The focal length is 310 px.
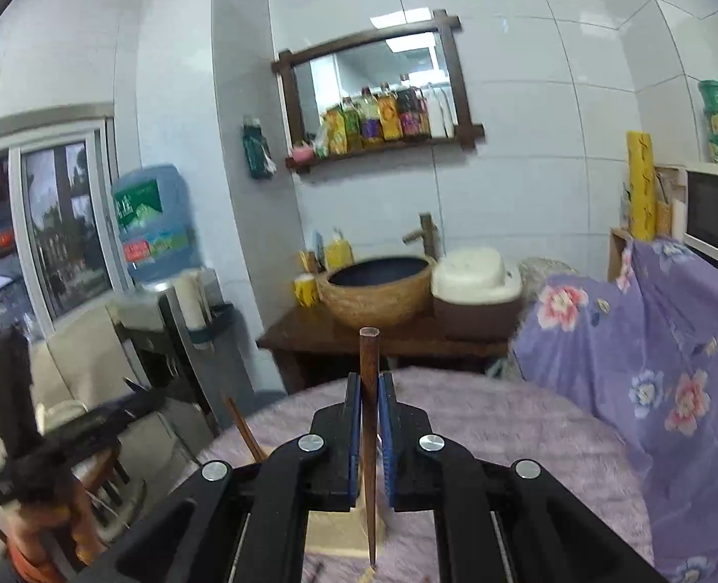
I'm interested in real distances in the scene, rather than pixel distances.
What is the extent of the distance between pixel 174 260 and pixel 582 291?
122.9 cm

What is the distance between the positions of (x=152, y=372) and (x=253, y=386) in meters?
0.439

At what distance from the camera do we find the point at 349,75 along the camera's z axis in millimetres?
1037

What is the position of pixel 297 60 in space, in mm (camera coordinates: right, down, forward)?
(-264, -962, 1018)

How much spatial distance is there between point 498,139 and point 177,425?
1687 millimetres

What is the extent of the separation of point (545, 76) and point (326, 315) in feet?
4.033

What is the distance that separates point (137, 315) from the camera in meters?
0.863

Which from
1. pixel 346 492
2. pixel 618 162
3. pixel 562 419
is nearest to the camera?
pixel 346 492

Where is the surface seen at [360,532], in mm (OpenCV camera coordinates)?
(-1, 269, 272)

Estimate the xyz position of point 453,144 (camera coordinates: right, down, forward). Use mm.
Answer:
(341, -542, 1014)

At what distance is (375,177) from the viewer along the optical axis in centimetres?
115.6

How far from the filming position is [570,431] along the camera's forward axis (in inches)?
15.74

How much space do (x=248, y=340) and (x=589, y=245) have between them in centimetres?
137.0

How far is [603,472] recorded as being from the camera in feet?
0.983

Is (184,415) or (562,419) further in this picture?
(184,415)

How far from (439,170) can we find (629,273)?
770 millimetres

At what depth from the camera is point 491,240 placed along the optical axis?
1.097 metres

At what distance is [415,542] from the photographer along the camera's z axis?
30.8 centimetres

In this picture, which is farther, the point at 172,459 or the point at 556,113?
the point at 172,459

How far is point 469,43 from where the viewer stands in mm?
832

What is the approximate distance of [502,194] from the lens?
3.354 feet

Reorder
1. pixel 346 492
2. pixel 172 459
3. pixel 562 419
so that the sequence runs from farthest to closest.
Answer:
1. pixel 172 459
2. pixel 562 419
3. pixel 346 492
